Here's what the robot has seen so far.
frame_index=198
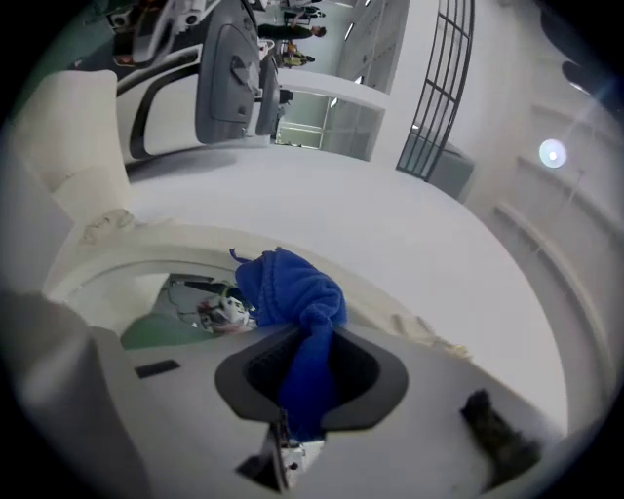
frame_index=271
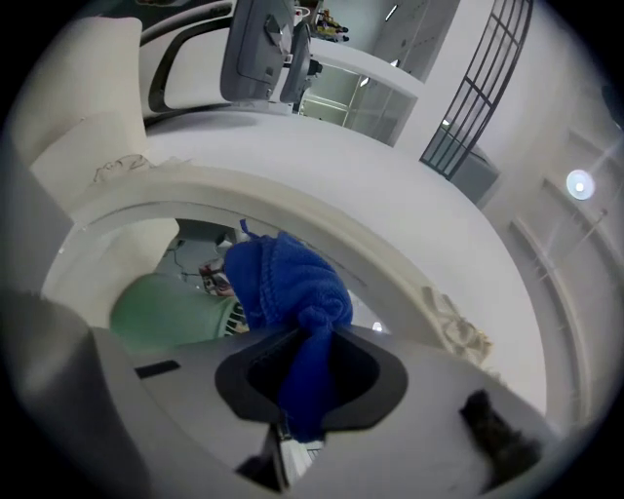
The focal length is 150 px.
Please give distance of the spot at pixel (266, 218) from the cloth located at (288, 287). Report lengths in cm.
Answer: The distance of the spot at pixel (266, 218) from the cloth located at (288, 287) is about 9.5 centimetres.
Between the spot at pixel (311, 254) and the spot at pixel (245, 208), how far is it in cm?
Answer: The vector from the spot at pixel (245, 208) to the spot at pixel (311, 254) has a length of 10.6 centimetres.
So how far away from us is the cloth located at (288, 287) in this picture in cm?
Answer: Relative to the camera, the cloth located at (288, 287) sits at a depth of 10.6 centimetres.
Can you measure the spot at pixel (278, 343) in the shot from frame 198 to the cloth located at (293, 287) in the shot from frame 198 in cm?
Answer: The distance from the spot at pixel (278, 343) in the shot from frame 198 to the cloth located at (293, 287) in the shot from frame 198 is 4.0 centimetres.
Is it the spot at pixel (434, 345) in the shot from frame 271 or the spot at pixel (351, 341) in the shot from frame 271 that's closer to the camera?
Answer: The spot at pixel (434, 345) in the shot from frame 271 and the spot at pixel (351, 341) in the shot from frame 271 differ in depth, and the closer of them is the spot at pixel (351, 341) in the shot from frame 271.
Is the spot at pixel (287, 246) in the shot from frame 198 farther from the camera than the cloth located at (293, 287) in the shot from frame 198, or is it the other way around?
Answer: Of the spot at pixel (287, 246) in the shot from frame 198 and the cloth located at (293, 287) in the shot from frame 198, the more distant from the viewpoint is the spot at pixel (287, 246) in the shot from frame 198.
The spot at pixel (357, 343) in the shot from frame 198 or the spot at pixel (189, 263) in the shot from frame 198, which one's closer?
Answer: Between the spot at pixel (189, 263) in the shot from frame 198 and the spot at pixel (357, 343) in the shot from frame 198, the lens is nearest to the spot at pixel (357, 343) in the shot from frame 198.
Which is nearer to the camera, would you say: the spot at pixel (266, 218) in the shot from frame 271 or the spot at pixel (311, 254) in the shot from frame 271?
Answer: Of the two, the spot at pixel (266, 218) in the shot from frame 271 and the spot at pixel (311, 254) in the shot from frame 271, the one nearest the camera is the spot at pixel (311, 254) in the shot from frame 271.
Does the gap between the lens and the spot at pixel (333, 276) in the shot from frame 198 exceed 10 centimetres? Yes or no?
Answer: Yes.
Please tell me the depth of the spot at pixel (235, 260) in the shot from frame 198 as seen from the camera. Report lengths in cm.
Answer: Seen from the camera, the spot at pixel (235, 260) in the shot from frame 198 lies at a depth of 17.4 centimetres.
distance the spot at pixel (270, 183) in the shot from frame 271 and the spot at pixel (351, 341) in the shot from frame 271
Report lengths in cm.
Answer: Measured in 3D, the distance from the spot at pixel (270, 183) in the shot from frame 271 to the spot at pixel (351, 341) in the shot from frame 271 is 18.3 centimetres.
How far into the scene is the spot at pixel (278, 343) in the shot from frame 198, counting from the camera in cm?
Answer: Looking through the camera, the spot at pixel (278, 343) in the shot from frame 198 is about 7.3 centimetres away.
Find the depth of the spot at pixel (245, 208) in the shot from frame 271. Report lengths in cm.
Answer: From the lens, the spot at pixel (245, 208) in the shot from frame 271 is about 16.2 centimetres away.
